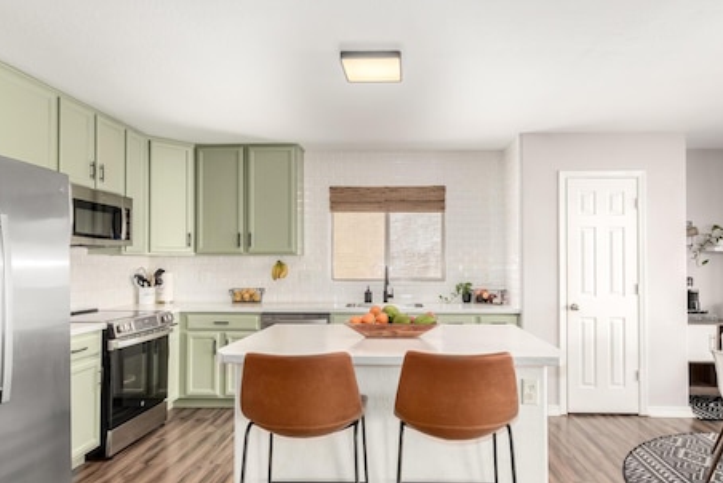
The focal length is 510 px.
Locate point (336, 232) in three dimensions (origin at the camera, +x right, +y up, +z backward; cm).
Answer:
(-25, 9, -544)

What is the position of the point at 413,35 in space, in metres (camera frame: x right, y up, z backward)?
(0.27, 1.06, -2.61)

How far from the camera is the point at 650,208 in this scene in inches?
172

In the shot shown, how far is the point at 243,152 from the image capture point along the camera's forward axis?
201 inches

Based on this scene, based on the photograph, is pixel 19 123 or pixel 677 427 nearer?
pixel 19 123

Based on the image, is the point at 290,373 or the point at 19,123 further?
the point at 19,123

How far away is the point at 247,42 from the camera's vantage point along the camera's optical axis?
2.75m

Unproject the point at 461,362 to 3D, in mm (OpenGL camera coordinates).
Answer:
(381, -457, -1885)

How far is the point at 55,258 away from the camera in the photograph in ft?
9.19

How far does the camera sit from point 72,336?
3.21 meters

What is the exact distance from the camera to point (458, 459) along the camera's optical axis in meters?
2.33

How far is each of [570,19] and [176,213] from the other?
3.88m

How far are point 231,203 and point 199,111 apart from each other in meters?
1.25

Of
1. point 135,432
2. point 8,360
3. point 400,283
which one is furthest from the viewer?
point 400,283

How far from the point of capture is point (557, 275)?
4.44 meters

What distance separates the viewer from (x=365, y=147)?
5.21m

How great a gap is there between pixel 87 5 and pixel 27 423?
201 cm

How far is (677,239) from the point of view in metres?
4.36

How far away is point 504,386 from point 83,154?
3.44m

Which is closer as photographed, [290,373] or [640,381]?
[290,373]

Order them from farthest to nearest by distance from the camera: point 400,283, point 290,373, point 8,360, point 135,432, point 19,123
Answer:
point 400,283 → point 135,432 → point 19,123 → point 8,360 → point 290,373

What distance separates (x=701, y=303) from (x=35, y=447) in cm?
562

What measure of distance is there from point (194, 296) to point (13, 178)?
2.98 meters
